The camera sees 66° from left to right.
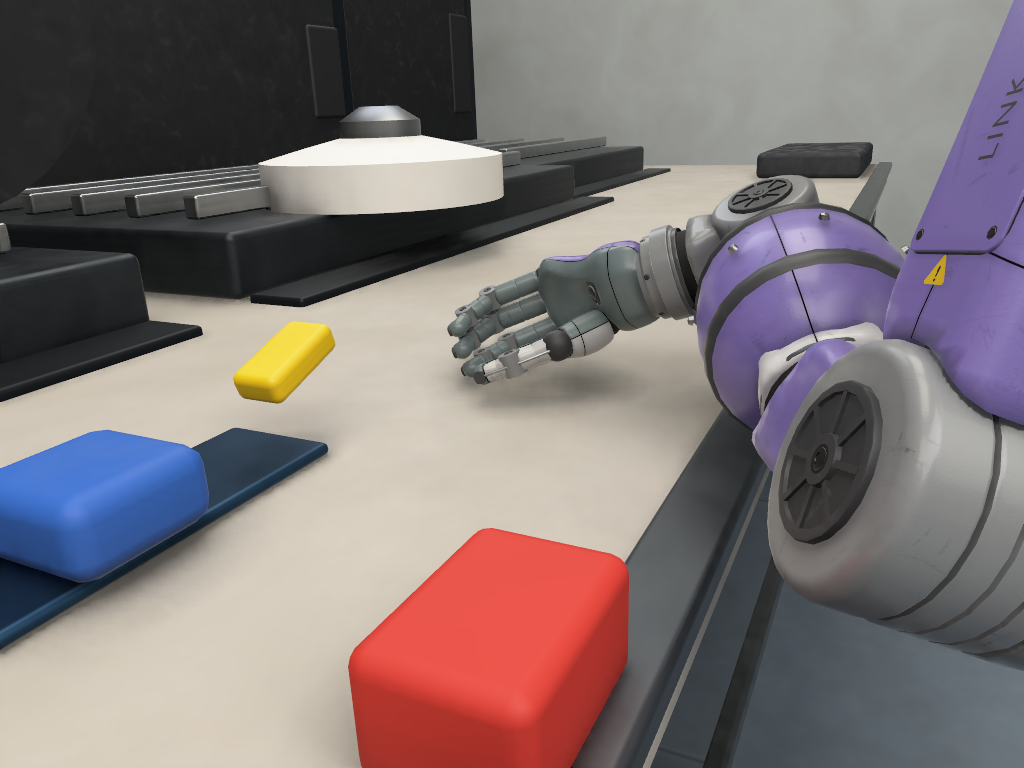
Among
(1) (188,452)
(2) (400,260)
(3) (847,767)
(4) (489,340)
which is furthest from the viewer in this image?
(3) (847,767)

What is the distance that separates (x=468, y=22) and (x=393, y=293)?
205.7 centimetres

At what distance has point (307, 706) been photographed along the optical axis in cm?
28.6

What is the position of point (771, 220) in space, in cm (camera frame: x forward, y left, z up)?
(42.6, -13.9, 8.8)

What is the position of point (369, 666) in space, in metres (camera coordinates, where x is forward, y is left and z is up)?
(0.235, 0.042, -0.083)

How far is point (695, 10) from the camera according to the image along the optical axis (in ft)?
14.683

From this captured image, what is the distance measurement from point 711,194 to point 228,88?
1.088 metres

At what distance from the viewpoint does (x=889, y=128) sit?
4.239m

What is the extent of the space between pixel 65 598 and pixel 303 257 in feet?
2.400

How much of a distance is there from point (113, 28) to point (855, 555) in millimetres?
1571

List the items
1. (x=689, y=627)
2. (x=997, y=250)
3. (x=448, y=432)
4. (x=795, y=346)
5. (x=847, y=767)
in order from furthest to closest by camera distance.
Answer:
(x=847, y=767), (x=448, y=432), (x=795, y=346), (x=689, y=627), (x=997, y=250)

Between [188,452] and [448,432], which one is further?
[448,432]

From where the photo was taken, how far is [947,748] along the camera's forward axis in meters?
1.350

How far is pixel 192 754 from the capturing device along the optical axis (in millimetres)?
266

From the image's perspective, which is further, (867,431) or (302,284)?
(302,284)

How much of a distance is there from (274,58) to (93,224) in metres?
0.876

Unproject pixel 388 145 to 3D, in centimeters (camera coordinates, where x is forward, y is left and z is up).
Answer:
(109.8, 17.0, 32.9)

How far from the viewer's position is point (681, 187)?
6.704ft

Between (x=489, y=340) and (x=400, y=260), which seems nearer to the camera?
(x=489, y=340)

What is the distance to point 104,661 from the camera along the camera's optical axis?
1.030ft

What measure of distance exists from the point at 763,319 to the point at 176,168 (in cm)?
146.2

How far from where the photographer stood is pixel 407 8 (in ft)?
7.742

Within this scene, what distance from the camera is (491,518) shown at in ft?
1.355
